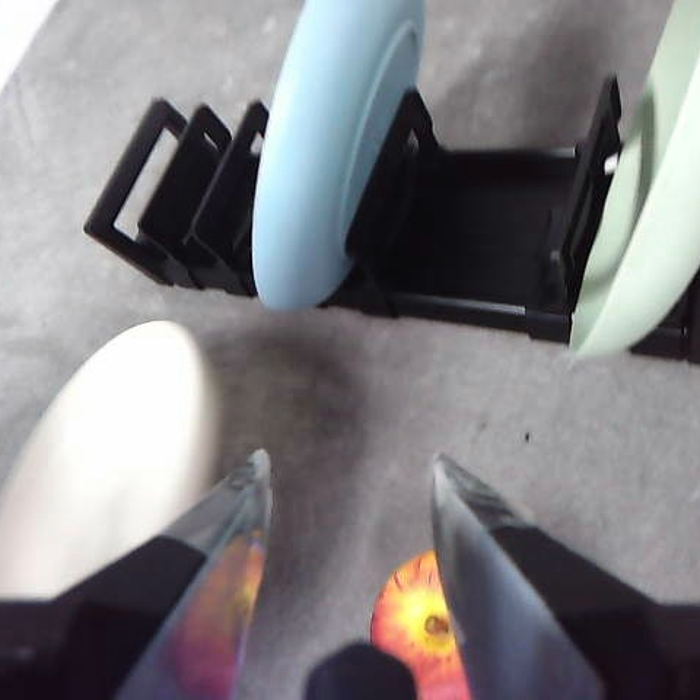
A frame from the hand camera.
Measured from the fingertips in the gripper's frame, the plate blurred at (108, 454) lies 15.0 cm left, 13.7 cm down and 24.2 cm forward.
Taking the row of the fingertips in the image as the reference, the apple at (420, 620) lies below it.
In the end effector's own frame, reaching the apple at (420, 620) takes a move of 2.8 cm right, 12.5 cm down and 9.1 cm forward.
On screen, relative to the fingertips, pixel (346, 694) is lower.
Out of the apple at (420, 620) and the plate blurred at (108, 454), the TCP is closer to the apple.
